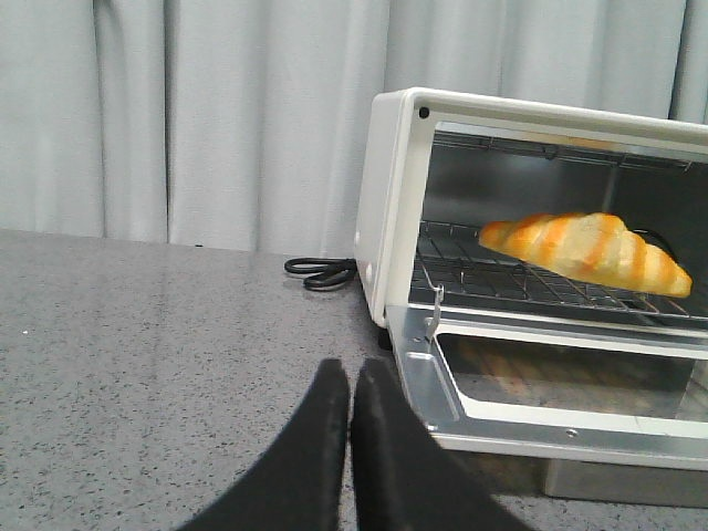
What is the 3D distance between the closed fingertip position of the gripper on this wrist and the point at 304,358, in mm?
300

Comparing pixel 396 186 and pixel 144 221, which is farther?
pixel 144 221

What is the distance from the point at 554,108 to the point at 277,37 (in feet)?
1.212

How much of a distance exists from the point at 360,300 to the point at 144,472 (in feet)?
1.001

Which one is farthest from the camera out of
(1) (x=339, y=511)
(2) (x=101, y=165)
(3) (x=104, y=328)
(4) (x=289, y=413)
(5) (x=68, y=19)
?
(2) (x=101, y=165)

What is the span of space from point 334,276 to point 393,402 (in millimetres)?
515

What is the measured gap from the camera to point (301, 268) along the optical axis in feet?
1.942

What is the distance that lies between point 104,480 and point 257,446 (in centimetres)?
7.6

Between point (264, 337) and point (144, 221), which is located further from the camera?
point (144, 221)

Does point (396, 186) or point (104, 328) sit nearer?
point (396, 186)

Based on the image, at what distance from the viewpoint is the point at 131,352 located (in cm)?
38.9

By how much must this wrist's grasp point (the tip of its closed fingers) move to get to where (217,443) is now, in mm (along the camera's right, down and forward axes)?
(-75, 76, 183)

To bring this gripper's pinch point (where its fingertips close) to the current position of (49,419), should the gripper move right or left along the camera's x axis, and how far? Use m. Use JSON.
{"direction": "left", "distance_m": 0.168}

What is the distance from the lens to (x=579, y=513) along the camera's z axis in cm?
27.8

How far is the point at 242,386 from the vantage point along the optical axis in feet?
1.180

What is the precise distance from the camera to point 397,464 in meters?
0.074

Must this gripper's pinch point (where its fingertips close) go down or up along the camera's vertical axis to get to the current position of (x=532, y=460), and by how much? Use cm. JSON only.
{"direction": "down", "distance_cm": 7.9}

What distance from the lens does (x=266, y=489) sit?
6.8 cm

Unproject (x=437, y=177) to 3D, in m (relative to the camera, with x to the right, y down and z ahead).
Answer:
(0.094, -0.074, 0.616)

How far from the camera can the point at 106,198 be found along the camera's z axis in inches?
25.73

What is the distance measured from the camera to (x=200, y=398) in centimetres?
34.1

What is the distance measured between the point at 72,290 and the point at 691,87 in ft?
2.431

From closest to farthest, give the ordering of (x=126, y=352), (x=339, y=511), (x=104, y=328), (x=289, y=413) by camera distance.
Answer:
(x=339, y=511)
(x=289, y=413)
(x=126, y=352)
(x=104, y=328)

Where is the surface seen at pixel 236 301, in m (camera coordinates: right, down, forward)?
(-0.110, 0.054, 0.507)

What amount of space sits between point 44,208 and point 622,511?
640mm

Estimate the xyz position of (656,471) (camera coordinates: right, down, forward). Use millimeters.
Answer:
(155, 117, 282)

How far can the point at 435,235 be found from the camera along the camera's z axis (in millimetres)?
627
